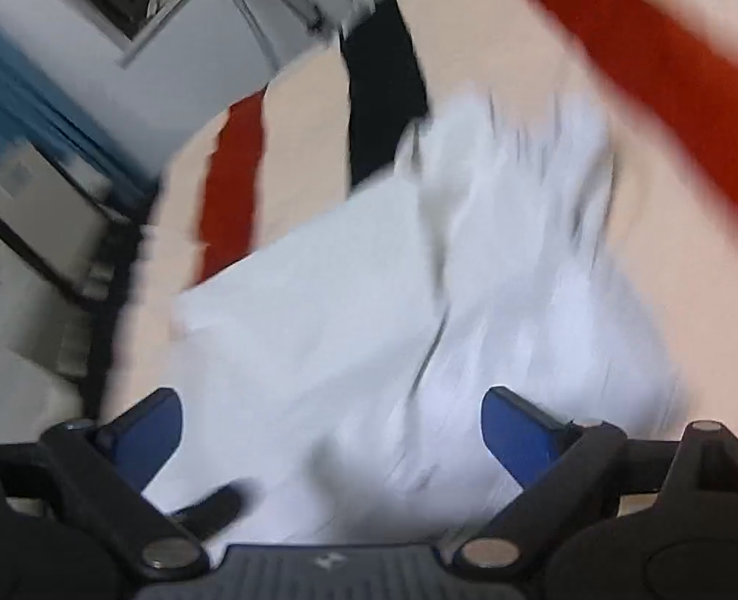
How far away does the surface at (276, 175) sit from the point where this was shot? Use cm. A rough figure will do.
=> 50
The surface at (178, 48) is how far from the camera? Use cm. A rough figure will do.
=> 167
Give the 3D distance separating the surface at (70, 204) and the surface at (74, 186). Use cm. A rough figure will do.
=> 8
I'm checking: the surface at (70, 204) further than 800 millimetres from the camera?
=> yes
